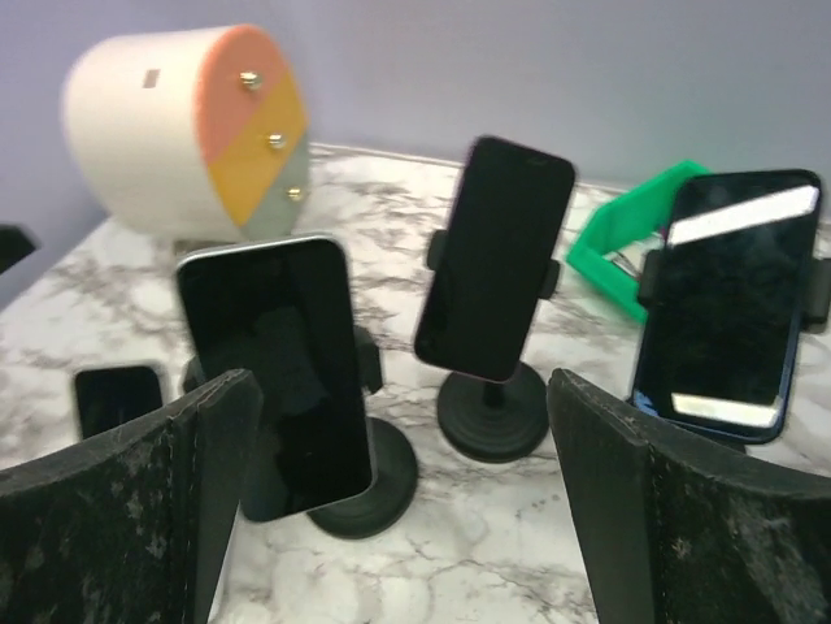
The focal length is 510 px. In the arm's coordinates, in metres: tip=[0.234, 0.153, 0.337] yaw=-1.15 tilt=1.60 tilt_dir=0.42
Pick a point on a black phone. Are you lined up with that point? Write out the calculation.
Black phone: pixel (266, 306)
Spot straight below the gripper: (462, 618)
Offset right in the image ~ -0.061 m
Offset up in the image ~ 0.059 m
Image right, in the arm's axes = (cos(yaw), sin(yaw)) = (cos(-1.15), sin(-1.15)) = (0.408, -0.913)
Image up, in the arm's axes = (-sin(yaw), cos(yaw)) = (0.913, 0.408)
Move = offset right * image right + offset up * image up = -0.061 * (0.408, -0.913) + 0.059 * (0.913, 0.408) = (0.029, 0.080) m
New position = tip + move = (0.234, 0.153) + (0.029, 0.080) = (0.263, 0.233) m
Distance to move = sqrt(0.029**2 + 0.080**2) = 0.085 m
Lined up (within 0.02 m)? 0.085 >= 0.02, so no
